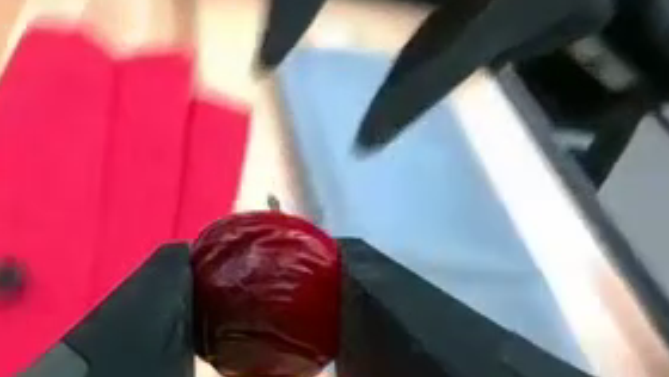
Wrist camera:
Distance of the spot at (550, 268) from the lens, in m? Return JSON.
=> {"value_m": 0.458}
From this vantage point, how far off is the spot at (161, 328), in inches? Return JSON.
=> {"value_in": 3.0}
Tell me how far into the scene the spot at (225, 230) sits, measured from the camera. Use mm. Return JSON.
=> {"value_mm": 100}
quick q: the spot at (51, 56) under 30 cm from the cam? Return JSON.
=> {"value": false}
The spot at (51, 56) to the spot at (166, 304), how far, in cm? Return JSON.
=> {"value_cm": 42.0}
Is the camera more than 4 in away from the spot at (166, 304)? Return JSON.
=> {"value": false}
